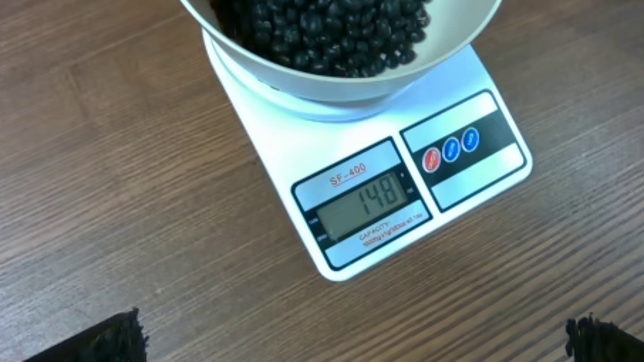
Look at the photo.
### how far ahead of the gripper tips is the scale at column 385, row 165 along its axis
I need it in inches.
7.1 inches

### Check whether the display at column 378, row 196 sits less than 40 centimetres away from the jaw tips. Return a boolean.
true

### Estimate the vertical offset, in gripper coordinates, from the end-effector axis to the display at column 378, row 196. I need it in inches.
down by 2.2 inches

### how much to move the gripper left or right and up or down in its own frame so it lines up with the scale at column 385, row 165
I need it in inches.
right by 0.4 inches and down by 1.6 inches

